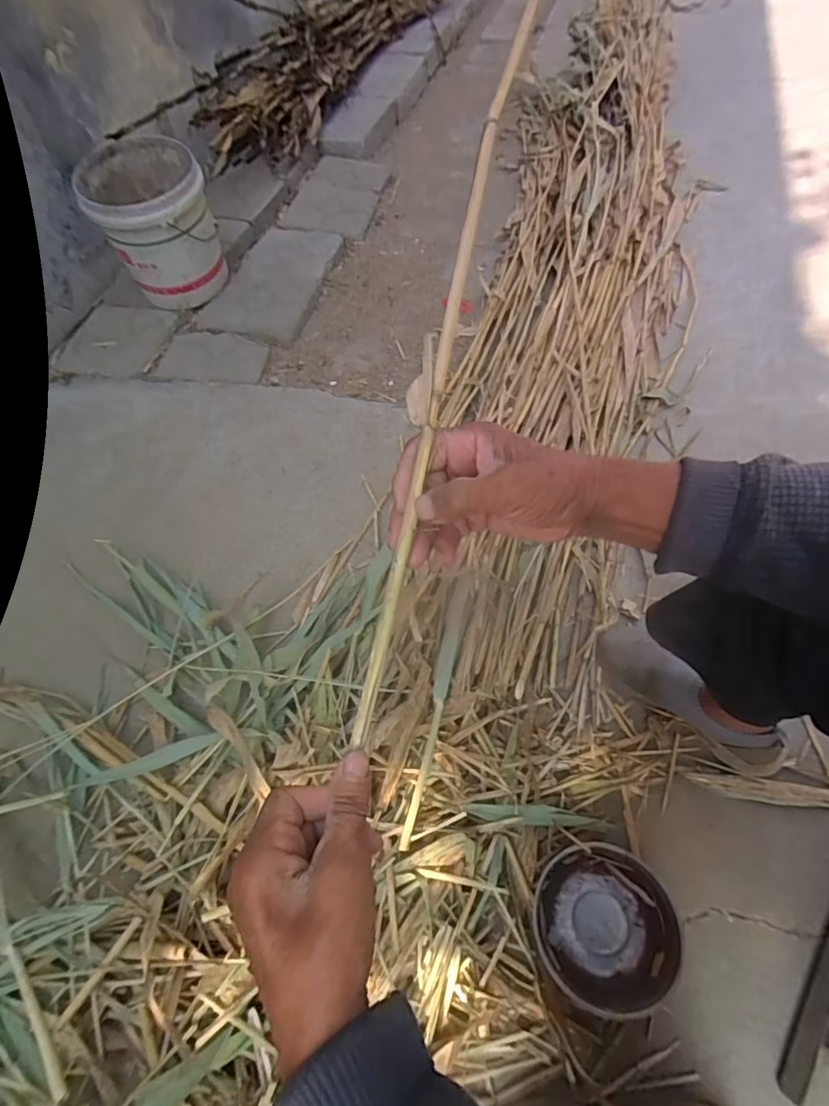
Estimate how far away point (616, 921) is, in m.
0.581
